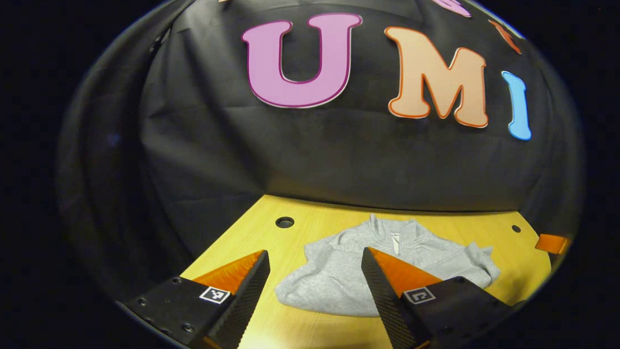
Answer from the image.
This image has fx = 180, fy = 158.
Point (281, 303) is how far from the camera?
Answer: 23.3 cm.
Assess if point (433, 87) is at a larger distance from the camera than point (380, 167).
Answer: No.
Point (323, 74) and point (284, 299): which of them is farther from the lens?
Answer: Point (323, 74).
Which is nearest the camera out of point (329, 286) and point (233, 62)?
Answer: Point (329, 286).
Any idea how far point (323, 74) is from point (380, 167)?
Answer: 31.0 cm.
